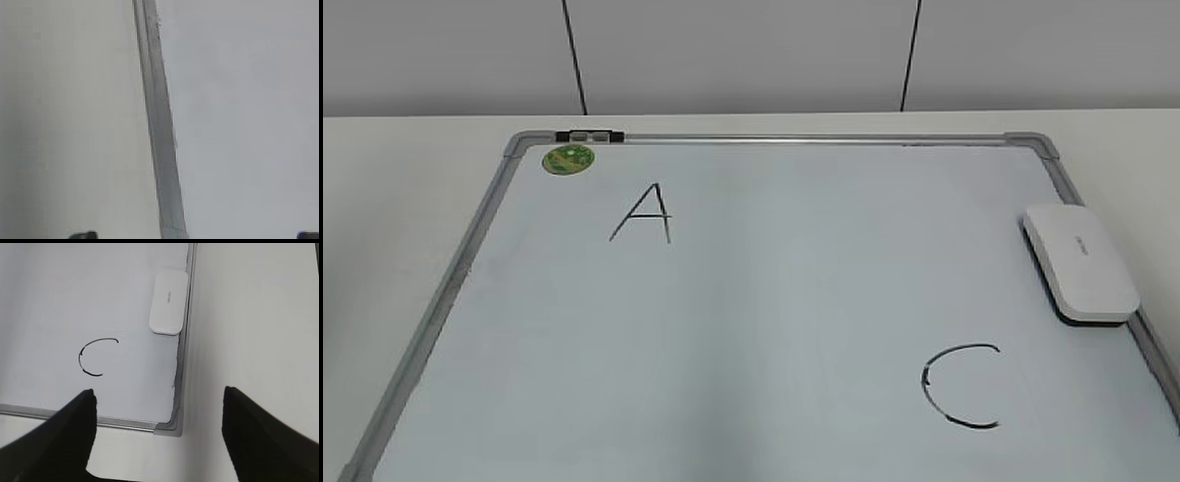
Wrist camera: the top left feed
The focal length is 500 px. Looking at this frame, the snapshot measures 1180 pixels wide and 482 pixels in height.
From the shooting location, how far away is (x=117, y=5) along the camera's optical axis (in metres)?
0.466

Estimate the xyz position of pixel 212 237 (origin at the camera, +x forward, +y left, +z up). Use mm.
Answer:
(410, -44, -98)

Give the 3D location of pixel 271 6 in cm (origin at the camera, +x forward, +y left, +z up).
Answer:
(46.8, -10.5, 10.5)

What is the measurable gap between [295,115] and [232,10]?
11.3 centimetres

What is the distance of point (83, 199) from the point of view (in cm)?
41.9

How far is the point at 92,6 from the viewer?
1.525 ft

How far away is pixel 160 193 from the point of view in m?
0.418

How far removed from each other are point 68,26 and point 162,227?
19.8 centimetres

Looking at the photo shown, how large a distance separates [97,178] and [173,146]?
0.070 meters

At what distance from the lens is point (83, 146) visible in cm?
43.1

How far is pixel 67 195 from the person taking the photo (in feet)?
1.376

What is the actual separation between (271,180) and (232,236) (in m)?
0.059

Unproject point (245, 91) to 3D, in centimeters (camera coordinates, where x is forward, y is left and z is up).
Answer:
(44.6, -7.7, 2.5)

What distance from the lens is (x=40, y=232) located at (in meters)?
0.411

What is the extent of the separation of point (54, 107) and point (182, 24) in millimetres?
137

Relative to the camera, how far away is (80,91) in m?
0.444

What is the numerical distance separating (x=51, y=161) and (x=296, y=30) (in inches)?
9.92

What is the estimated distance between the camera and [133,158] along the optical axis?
430 millimetres
